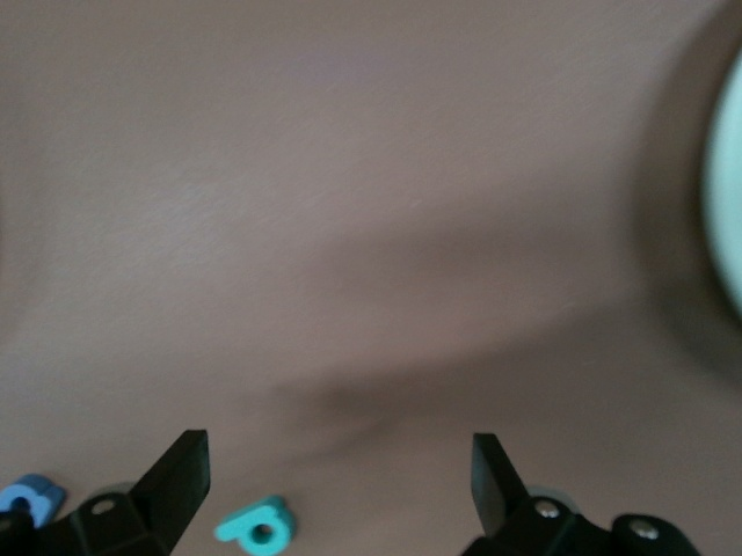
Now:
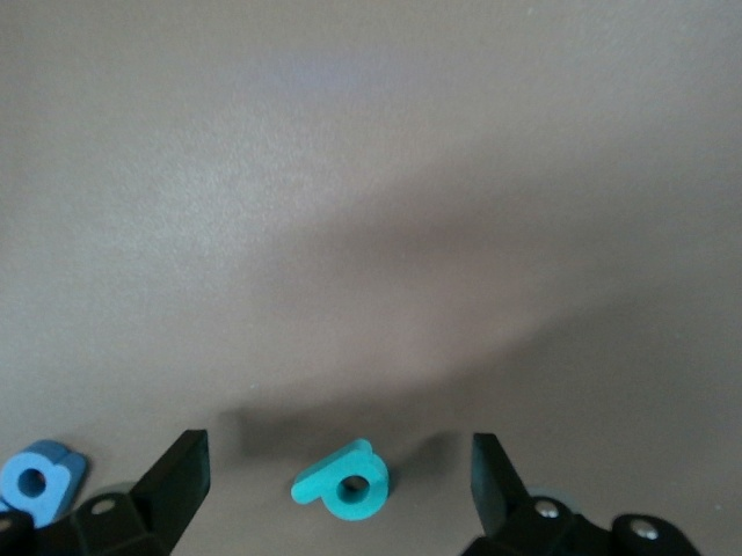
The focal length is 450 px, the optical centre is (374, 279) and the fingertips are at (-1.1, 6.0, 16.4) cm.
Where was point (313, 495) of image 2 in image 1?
[232, 535]
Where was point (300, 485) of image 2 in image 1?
[222, 527]
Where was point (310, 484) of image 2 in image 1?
[230, 527]
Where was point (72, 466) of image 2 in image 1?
[52, 496]
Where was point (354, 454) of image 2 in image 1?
[264, 508]
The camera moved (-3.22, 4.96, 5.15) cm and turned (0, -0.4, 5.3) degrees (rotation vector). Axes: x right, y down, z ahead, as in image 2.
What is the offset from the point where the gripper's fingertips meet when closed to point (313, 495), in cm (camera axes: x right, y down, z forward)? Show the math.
Same point in image 1: (232, 535)
Lens distortion: small
With the camera's turn undone = (232, 535) rotated by (0, 0.4, -5.3) degrees = (260, 546)
Shift in x = 260 - 313 = -53 px
Pixels from centre = 260 - 374 = -114 px
Depth = (focal length · move right - pixels from centre · move ahead) / shift = (450 · (-3.22) - (-114) · 5.15) / (-53) = (-1449 - (-587.1)) / (-53) = -861.9 / (-53) = 16.3 cm
Right of the camera = (x - centre x) · depth / focal length = (313 - 374) · 16.3 / 450 = -2.2 cm
Down from the camera = (y - centre y) · depth / focal length = (495 - 279) · 16.3 / 450 = 7.8 cm
From the fingertips = (right, down, depth) - fingertips = (-2.2, 7.8, 16.3) - (-1.1, 6.0, 16.4) = (-1.1, 1.8, -0.1) cm
Between the fingers? no
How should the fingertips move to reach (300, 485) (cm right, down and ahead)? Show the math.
Same point in image 1: (222, 527)
Lens distortion: small
With the camera's turn undone = (222, 527) rotated by (0, 0.4, -5.3) degrees = (249, 539)
Shift in y = 539 - 485 = 54 px
Pixels from centre = 539 - 279 = 260 px
Depth = (focal length · move down - pixels from centre · move ahead) / shift = (450 · 4.96 - 260 · 5.15) / 54 = (2232 - 1339) / 54 = 893 / 54 = 16.5 cm
Right of the camera = (x - centre x) · depth / focal length = (300 - 374) · 16.5 / 450 = -2.7 cm
Down from the camera = (y - centre y) · depth / focal length = (485 - 279) · 16.5 / 450 = 7.6 cm
From the fingertips = (right, down, depth) - fingertips = (-2.7, 7.6, 16.5) - (-1.1, 6.0, 16.4) = (-1.6, 1.6, 0.1) cm
Between the fingers? maybe
